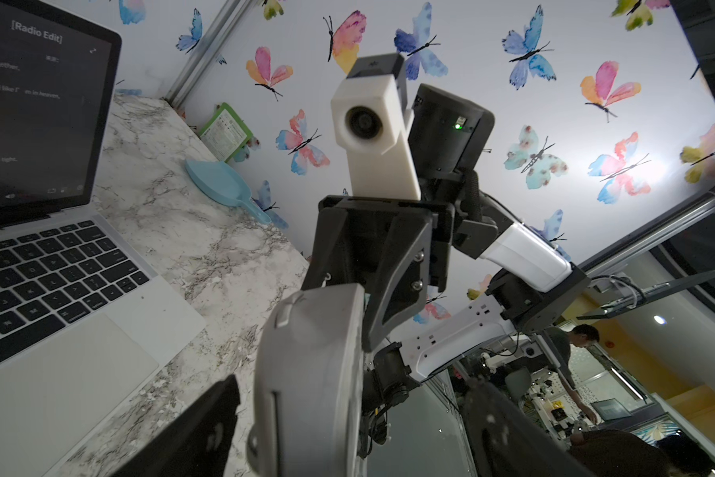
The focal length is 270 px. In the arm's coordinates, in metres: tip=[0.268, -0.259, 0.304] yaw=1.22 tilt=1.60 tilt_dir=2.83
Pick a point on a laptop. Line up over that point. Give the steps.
Laptop: at (79, 322)
Going straight down, the gripper lands: below the picture
Offset right in the picture ≈ -0.127 m
Offset up in the picture ≈ 0.157 m
Picture right, in the arm's axes = (cos(yaw), sin(yaw)) = (cos(1.22), sin(1.22)) = (0.344, 0.939)
Picture up, in the arm's axes = (-sin(yaw), cos(yaw)) = (-0.939, 0.344)
Move = offset right × picture right + offset up × picture up = -0.127 × (0.344, 0.939) + 0.157 × (-0.939, 0.344) = (-0.191, -0.065) m
New position = tip + move = (0.268, -0.259) + (-0.191, -0.065) = (0.077, -0.324) m
Distance to move = √((-0.191)² + (-0.065)²) = 0.202 m
Already lined up (within 0.02 m)? 0.202 ≥ 0.02, so no
